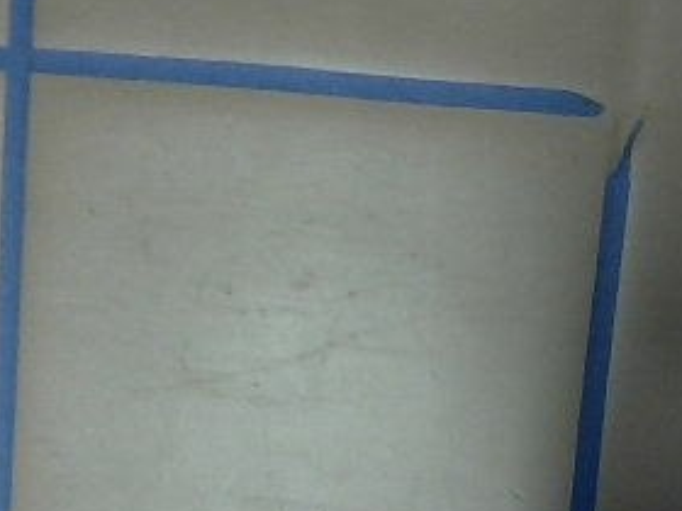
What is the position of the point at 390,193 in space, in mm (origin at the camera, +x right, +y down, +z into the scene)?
(19, -23, 424)

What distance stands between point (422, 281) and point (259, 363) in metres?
0.07

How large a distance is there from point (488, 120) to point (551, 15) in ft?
0.15

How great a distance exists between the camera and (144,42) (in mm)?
435

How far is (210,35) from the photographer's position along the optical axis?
16.95 inches

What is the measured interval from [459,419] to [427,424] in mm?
12

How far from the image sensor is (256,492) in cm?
44.0

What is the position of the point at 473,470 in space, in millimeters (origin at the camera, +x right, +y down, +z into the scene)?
(50, 83, 427)

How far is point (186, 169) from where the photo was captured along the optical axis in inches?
17.14

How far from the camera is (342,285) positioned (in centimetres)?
42.9

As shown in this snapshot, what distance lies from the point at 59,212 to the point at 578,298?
0.20 meters

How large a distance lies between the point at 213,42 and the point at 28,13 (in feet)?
0.22

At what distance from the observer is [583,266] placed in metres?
0.41

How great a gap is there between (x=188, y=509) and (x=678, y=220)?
0.22 metres

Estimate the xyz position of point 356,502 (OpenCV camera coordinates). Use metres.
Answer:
(0.006, 0.095, 0.435)

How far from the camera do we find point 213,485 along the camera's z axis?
44.3cm

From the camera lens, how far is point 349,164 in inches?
16.77

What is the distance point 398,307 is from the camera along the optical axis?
427 millimetres
